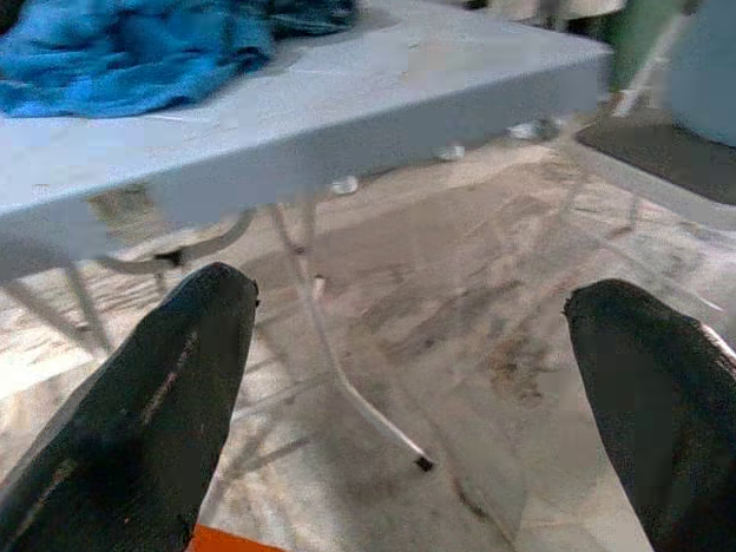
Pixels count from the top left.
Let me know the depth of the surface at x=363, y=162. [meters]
Close to 0.327 meters.

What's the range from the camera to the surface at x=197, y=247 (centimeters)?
It's roughly 79.6 centimeters from the lens.

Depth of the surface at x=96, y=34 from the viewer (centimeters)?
Estimated at 36.0 centimeters.

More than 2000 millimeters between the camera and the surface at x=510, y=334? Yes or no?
No.

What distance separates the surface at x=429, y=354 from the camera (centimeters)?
About 108.3 centimeters from the camera.

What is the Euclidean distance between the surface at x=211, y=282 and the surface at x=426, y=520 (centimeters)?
They're about 86.4 centimeters apart.

